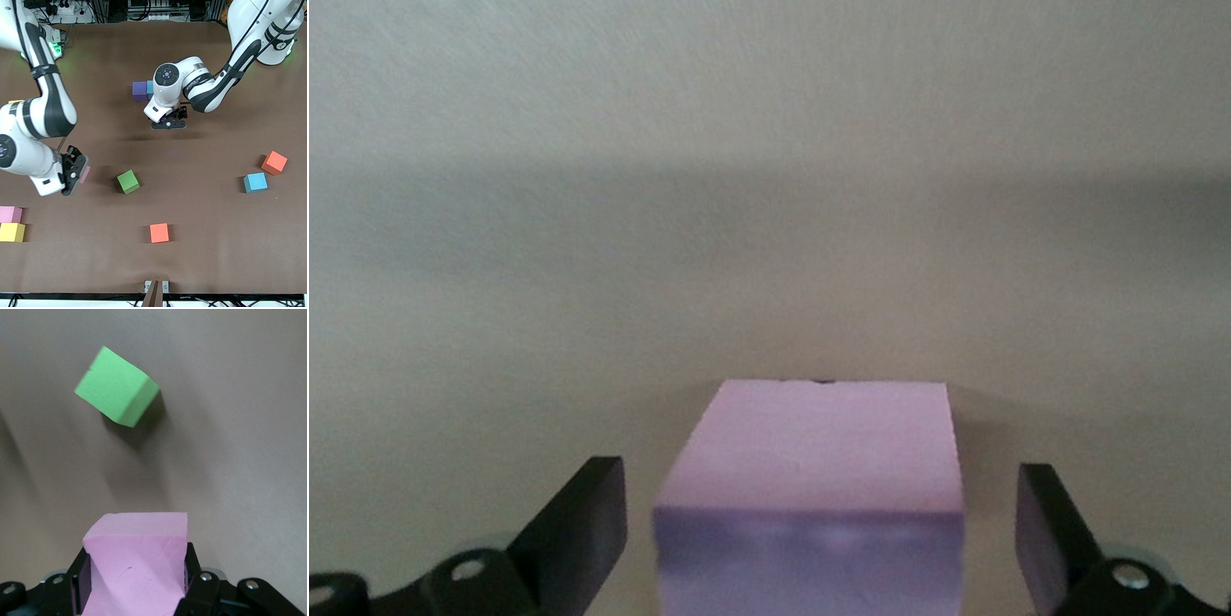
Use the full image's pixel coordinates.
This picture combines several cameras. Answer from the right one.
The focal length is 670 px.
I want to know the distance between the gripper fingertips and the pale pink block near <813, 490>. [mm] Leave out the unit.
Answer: 39
